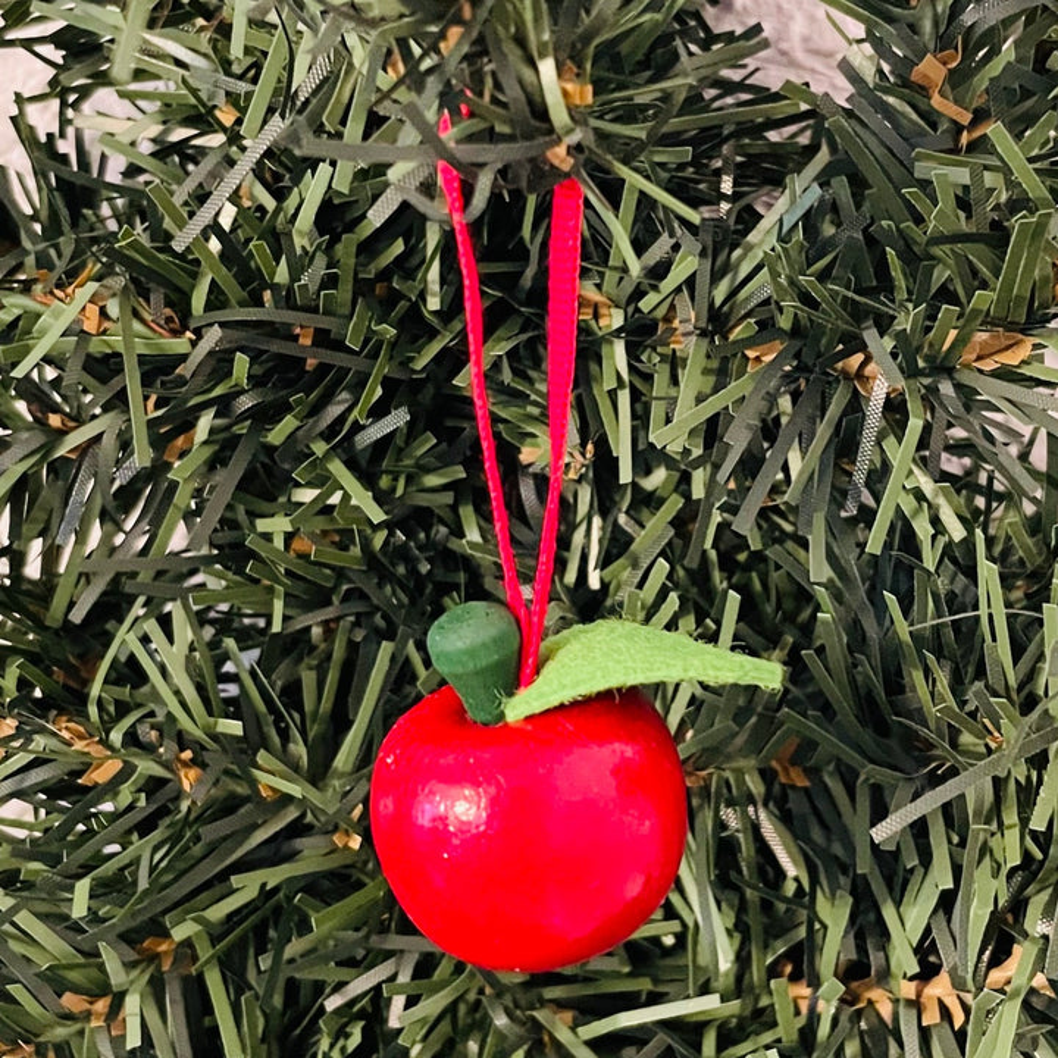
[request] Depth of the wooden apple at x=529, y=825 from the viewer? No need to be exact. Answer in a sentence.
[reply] Seen from the camera, the wooden apple at x=529, y=825 lies at a depth of 20 centimetres.
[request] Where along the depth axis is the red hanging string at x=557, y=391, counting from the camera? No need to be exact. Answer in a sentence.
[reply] Relative to the camera, the red hanging string at x=557, y=391 sits at a depth of 20 centimetres.
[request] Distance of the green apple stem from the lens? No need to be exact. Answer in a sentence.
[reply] Seen from the camera, the green apple stem lies at a depth of 20 centimetres.
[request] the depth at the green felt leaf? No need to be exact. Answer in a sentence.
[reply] In camera coordinates, the green felt leaf has a depth of 19 centimetres.
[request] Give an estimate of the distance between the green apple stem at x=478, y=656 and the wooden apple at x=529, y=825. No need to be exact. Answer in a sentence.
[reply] The wooden apple at x=529, y=825 lies at a distance from the green apple stem at x=478, y=656 of about 2 centimetres.
